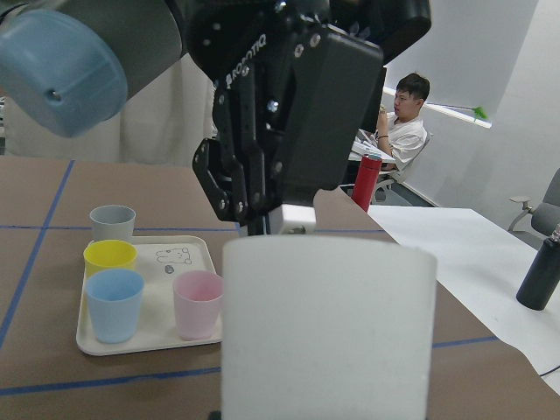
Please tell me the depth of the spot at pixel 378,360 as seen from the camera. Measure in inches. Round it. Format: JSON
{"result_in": 5}

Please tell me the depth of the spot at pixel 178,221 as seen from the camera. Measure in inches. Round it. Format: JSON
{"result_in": 36}

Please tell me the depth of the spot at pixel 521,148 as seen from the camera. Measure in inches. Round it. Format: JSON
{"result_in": 106}

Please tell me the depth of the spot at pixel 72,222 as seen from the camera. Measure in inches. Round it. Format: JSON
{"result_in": 33}

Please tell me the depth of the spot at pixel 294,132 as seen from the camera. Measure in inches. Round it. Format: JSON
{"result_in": 7}

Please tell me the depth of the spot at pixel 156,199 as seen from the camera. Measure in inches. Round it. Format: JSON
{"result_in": 40}

